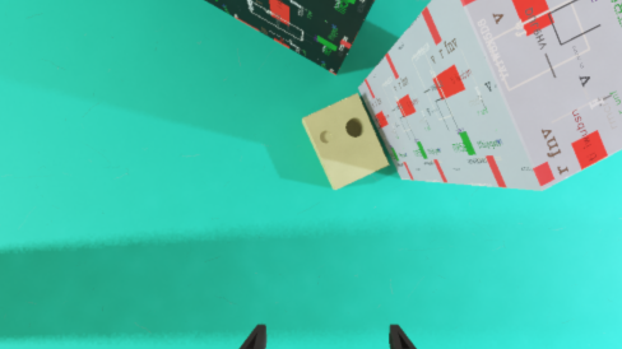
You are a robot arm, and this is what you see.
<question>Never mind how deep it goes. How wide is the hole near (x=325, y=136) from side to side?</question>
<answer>11 mm</answer>
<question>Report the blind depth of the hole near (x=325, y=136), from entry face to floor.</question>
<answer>3 mm</answer>
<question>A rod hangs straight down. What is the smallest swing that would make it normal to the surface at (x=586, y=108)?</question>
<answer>0 degrees</answer>
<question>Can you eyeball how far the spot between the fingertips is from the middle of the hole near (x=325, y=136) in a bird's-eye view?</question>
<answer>91 mm</answer>
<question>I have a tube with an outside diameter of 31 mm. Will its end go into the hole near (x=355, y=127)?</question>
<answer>no</answer>
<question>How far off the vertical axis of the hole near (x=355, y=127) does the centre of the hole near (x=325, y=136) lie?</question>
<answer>27 mm</answer>
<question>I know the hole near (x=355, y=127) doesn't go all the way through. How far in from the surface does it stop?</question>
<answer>22 mm</answer>
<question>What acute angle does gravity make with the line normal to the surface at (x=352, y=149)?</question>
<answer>0 degrees</answer>
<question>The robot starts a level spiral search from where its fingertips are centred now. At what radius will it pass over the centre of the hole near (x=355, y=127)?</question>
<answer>107 mm</answer>
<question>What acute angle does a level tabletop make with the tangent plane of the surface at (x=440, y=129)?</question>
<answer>90 degrees</answer>
